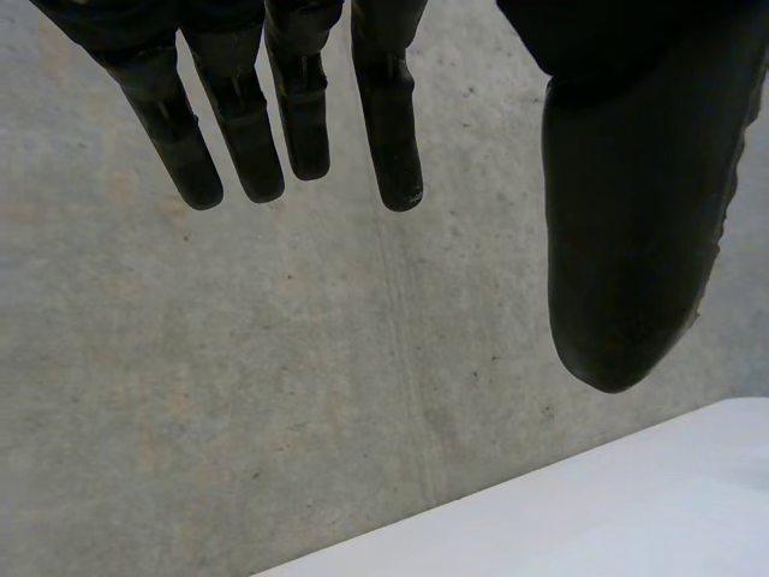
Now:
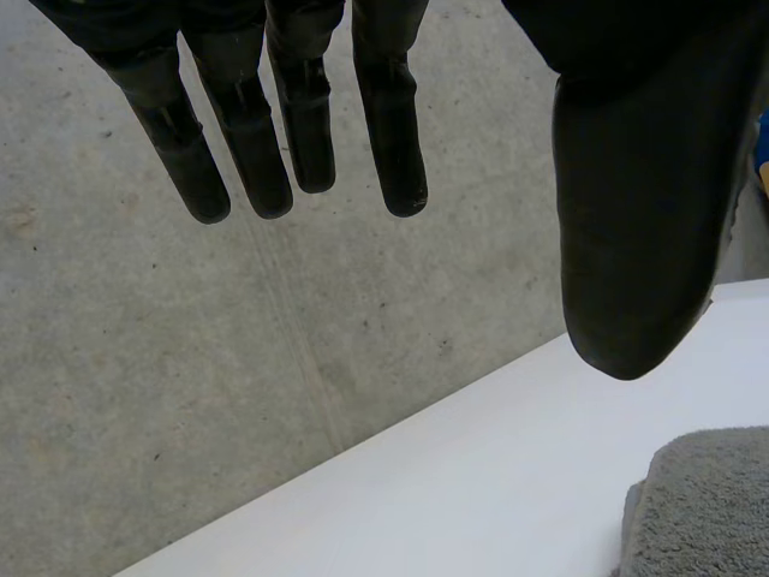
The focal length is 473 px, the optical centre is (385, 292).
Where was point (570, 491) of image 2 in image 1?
out of view
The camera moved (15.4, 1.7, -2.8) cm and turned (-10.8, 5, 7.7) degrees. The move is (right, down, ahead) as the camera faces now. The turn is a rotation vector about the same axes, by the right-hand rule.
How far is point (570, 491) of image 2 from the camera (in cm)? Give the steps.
In image 1: out of view, so can't triangulate
Depth ≈ 37.7 cm
